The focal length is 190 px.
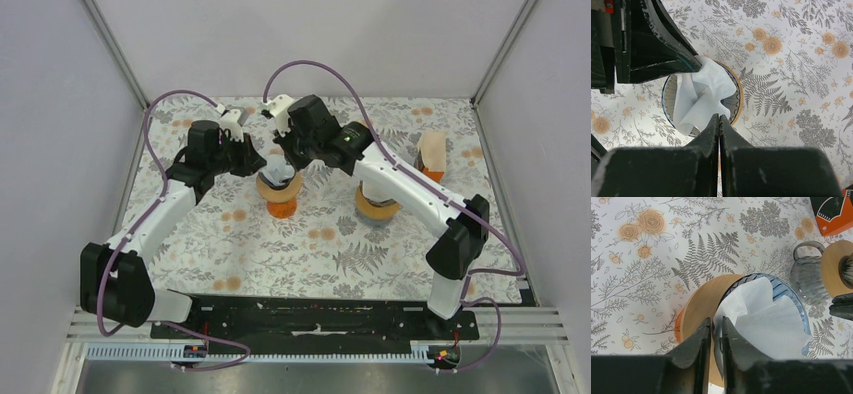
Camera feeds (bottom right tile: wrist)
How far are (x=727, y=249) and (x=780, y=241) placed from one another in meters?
0.137

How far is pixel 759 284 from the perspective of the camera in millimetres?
163

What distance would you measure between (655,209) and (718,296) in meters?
0.228

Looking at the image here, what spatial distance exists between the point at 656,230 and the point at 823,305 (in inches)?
15.67

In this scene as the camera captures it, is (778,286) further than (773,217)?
No

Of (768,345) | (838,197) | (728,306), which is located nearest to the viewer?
(728,306)

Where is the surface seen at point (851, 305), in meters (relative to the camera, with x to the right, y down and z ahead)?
(0.080, 0.006, 0.119)

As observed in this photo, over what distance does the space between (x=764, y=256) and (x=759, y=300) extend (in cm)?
26.6

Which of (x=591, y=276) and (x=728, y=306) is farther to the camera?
(x=591, y=276)

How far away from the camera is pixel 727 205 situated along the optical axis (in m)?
0.395

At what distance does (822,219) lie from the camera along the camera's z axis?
18.82 inches

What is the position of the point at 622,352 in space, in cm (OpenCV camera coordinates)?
(-14.8, 8.4, 28.2)

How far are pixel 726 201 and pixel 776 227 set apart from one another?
12.5 centimetres

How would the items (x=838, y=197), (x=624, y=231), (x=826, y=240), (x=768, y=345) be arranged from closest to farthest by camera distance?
(x=768, y=345)
(x=624, y=231)
(x=838, y=197)
(x=826, y=240)

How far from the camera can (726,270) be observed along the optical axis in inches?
14.64

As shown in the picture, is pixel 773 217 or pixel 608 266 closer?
pixel 608 266

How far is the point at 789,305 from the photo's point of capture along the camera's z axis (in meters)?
0.178

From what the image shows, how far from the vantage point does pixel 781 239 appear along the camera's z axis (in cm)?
43.8

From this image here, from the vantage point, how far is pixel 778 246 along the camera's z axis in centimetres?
43.2

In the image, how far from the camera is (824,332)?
17.57 inches

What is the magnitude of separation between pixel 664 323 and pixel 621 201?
8.35 inches

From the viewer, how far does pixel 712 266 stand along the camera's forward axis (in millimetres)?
362

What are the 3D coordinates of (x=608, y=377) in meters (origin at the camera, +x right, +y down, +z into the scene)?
(-0.019, 0.013, 0.031)
